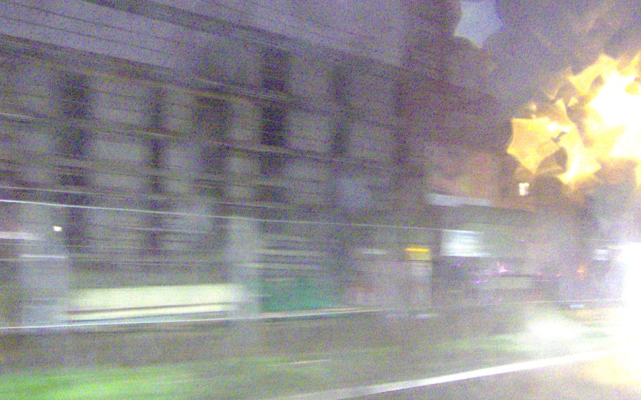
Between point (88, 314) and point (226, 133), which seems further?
point (226, 133)

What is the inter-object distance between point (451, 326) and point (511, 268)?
8.23 meters

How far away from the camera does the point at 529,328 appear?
10.1 metres

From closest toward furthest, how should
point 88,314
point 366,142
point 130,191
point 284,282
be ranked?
point 88,314, point 284,282, point 130,191, point 366,142

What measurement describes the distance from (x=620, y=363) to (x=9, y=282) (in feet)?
51.8

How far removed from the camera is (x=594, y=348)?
9.11 metres

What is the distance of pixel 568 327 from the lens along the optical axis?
34.2 feet

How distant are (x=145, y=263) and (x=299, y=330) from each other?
10.5 metres

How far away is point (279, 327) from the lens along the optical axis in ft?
30.1

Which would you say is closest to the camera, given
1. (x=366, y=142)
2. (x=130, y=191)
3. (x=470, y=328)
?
(x=470, y=328)

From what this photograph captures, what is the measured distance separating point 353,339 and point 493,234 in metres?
9.93

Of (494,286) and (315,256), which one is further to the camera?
(494,286)

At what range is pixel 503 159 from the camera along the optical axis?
6799 centimetres

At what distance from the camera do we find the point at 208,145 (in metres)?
22.9

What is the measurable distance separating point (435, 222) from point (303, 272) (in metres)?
5.96

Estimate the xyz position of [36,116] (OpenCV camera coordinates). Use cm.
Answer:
(-882, -251, 1610)

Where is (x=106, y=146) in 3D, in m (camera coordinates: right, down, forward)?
(-7.14, -1.72, 17.32)

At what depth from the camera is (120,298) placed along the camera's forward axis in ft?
30.7

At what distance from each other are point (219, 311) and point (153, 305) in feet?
4.66

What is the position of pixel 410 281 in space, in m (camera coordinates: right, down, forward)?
(2.03, 1.78, 11.94)

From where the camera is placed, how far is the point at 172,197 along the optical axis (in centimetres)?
1857

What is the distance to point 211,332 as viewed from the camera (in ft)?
27.8
